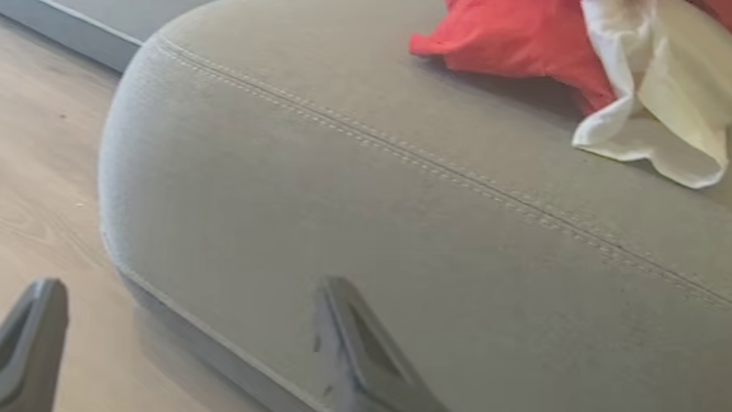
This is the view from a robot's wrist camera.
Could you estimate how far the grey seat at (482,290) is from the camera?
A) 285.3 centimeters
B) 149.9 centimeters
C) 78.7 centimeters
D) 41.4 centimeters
D) 41.4 centimeters
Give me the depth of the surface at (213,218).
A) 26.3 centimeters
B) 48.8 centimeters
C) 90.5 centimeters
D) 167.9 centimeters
B) 48.8 centimeters
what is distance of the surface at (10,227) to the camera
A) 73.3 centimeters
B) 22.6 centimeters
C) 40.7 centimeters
A) 73.3 centimeters
